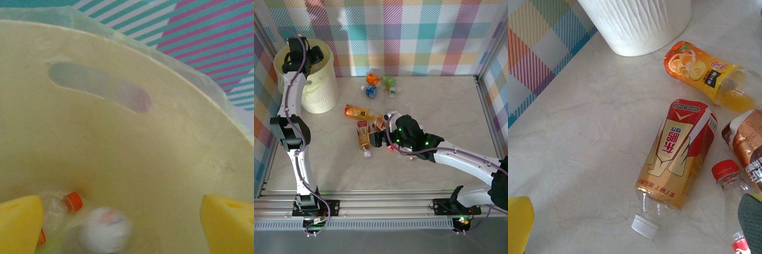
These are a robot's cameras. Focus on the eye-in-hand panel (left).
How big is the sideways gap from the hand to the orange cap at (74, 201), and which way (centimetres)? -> For the orange cap at (74, 201): 6.9 centimetres left.
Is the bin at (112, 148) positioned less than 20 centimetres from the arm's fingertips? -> Yes
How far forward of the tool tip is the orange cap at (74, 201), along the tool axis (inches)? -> 6.6 inches in the pointing direction.
